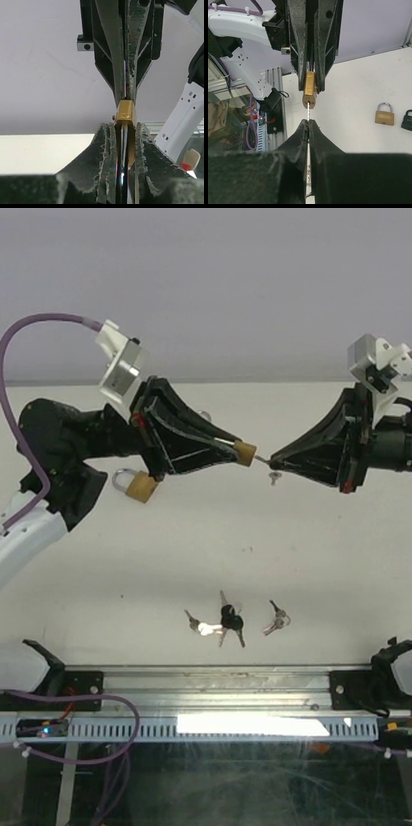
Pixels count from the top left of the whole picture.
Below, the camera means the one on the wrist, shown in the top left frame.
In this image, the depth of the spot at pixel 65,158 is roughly 76 centimeters.
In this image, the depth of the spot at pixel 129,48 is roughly 19 centimeters.
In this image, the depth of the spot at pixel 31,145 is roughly 79 centimeters.
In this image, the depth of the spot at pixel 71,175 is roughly 8 centimeters.
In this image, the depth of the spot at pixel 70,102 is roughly 83 centimeters.
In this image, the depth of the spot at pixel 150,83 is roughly 84 centimeters.
